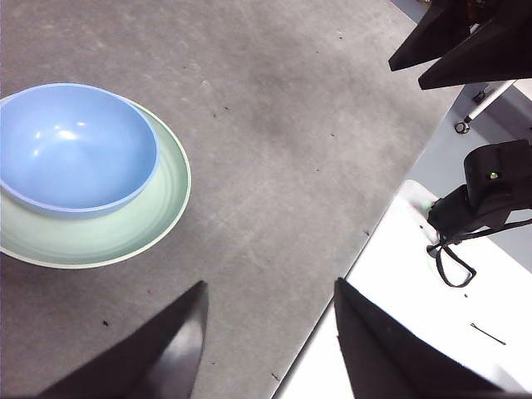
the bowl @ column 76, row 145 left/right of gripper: Left
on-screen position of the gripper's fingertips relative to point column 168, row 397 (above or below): Above
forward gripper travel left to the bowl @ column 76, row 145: 0.241 m
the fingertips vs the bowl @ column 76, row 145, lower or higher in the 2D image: Lower
